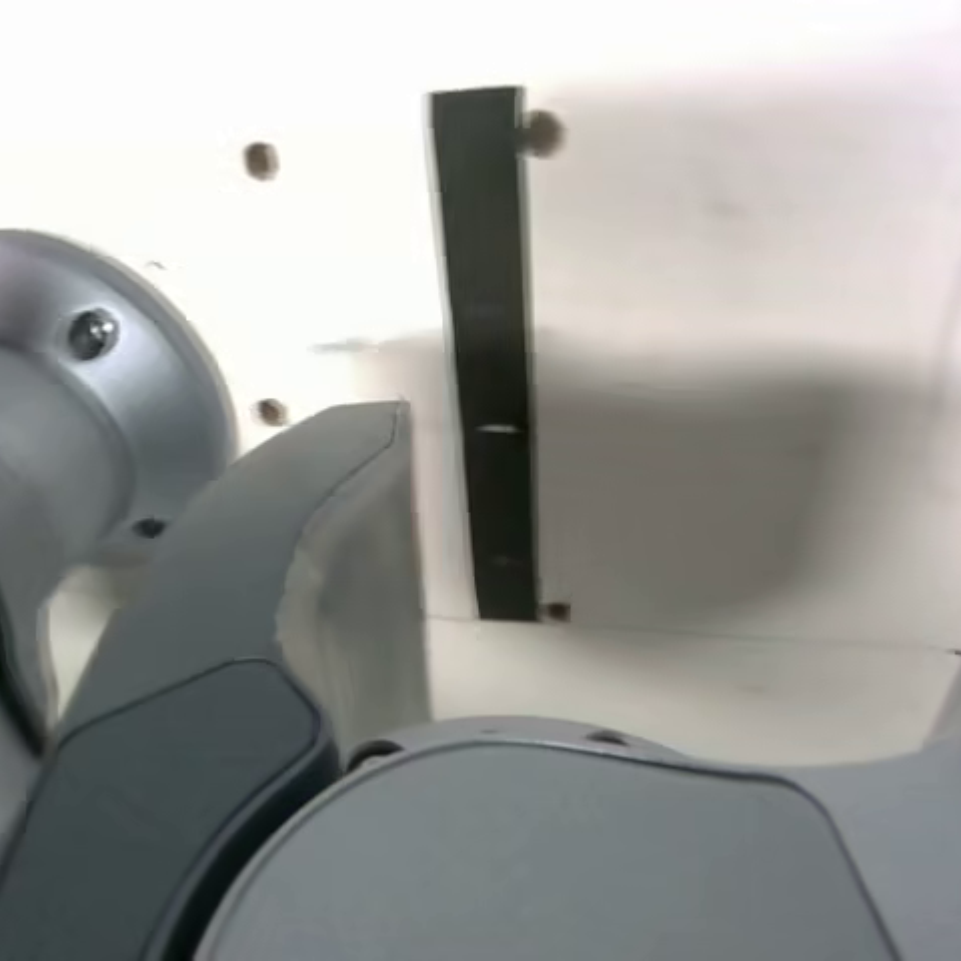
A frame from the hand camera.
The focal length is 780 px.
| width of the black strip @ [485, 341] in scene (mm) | 20 |
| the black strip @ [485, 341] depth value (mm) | 193 |
